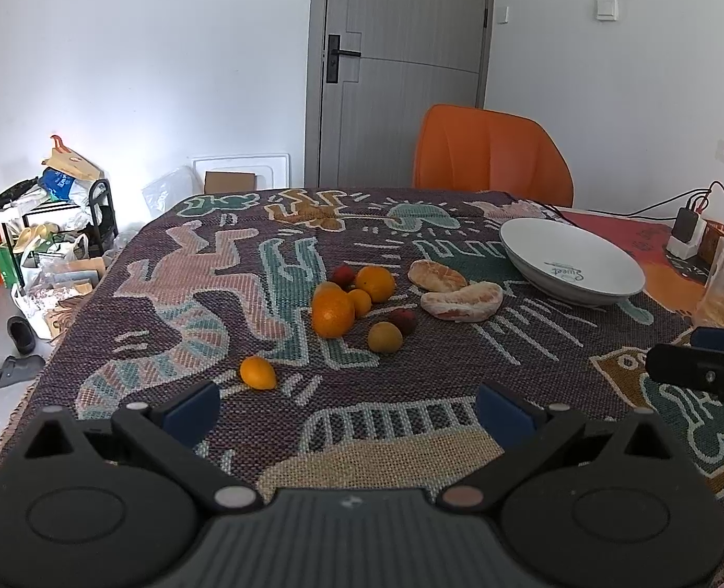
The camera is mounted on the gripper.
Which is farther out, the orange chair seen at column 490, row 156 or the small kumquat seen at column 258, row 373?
The orange chair.
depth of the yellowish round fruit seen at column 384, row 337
11.9 inches.
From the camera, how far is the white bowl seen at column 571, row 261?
18.7 inches.
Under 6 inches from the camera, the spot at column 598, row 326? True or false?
False.
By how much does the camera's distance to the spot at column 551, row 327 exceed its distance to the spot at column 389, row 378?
2.5 inches.
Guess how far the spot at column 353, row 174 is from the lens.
71.7 inches.
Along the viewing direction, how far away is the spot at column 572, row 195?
36.3 inches.
